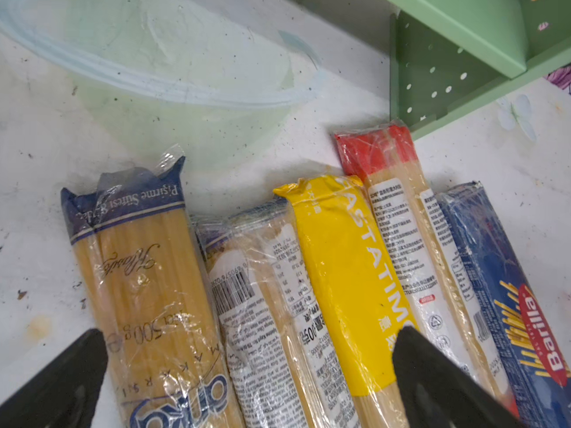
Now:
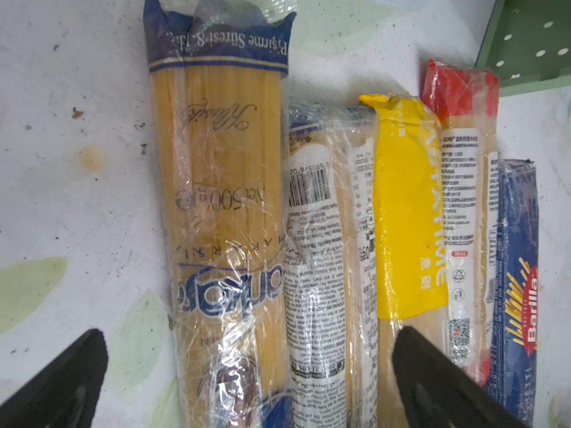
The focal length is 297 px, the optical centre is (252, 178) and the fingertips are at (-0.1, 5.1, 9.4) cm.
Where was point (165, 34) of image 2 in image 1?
[75, 214]
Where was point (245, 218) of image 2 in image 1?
[170, 343]
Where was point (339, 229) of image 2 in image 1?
[271, 321]
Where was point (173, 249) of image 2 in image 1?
[115, 390]
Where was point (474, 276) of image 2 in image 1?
[452, 317]
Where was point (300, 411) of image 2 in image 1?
out of view
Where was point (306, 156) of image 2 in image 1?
[224, 264]
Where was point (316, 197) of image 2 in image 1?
[241, 299]
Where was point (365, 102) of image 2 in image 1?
[278, 193]
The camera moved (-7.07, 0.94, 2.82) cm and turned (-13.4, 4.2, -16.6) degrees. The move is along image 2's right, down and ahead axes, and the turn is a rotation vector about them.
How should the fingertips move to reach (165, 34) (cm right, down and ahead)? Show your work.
In image 1: (75, 214)
Lens distortion: small
With the camera's turn undone = (75, 214) rotated by (13.4, -4.2, 16.6) degrees = (48, 86)
Shift in x = 48 - 165 = -117 px
Pixels from centre = 48 - 252 = -204 px
Depth = (focal length * move right - pixels from centre * move ahead) / shift = (297 * (-7.07) - (-204) * 2.82) / (-117) = (-2099.79 - (-575.28)) / (-117) = -1524.51 / (-117) = 13.0 cm
Right of the camera ~ -3.8 cm
Down from the camera ~ -5.9 cm
From the fingertips = (right, down, depth) - fingertips = (-3.8, -5.9, 13.0) - (-0.1, 5.1, 9.4) = (-3.7, -11.0, 3.6) cm
If I closed now, would that point be between the fingertips? no
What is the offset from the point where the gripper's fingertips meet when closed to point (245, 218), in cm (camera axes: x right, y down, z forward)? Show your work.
In image 1: (170, 343)
Lens distortion: small
With the camera's turn undone = (170, 343) rotated by (13.4, -4.2, 16.6) degrees = (122, 235)
Shift in x = 122 - 245 = -123 px
Pixels from centre = 122 - 252 = -130 px
Depth = (focal length * move right - pixels from centre * move ahead) / shift = (297 * (-7.07) - (-130) * 2.82) / (-123) = (-2099.79 - (-366.6)) / (-123) = -1733.19 / (-123) = 14.1 cm
Right of the camera = (x - centre x) * depth / focal length = (245 - 252) * 14.1 / 297 = -0.3 cm
Down from the camera = (y - centre y) * depth / focal length = (218 - 178) * 14.1 / 297 = 1.9 cm
From the fingertips = (right, down, depth) - fingertips = (-0.3, 1.9, 14.1) - (-0.1, 5.1, 9.4) = (-0.2, -3.2, 4.7) cm
If I closed now, would that point be between the fingertips? no
